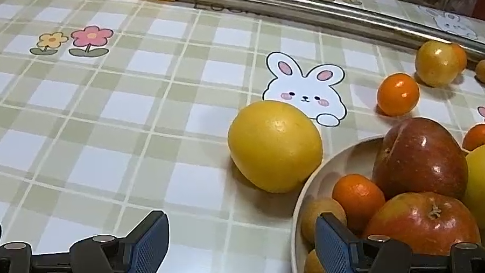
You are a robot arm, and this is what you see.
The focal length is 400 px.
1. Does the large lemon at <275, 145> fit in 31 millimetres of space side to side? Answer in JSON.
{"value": false}
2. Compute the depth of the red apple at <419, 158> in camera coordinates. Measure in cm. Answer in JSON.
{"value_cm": 21.0}
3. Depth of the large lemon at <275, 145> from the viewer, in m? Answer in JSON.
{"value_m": 0.224}
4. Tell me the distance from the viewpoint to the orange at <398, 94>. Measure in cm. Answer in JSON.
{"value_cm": 30.9}
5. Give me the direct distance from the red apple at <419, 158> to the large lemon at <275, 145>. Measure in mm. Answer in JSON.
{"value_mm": 83}
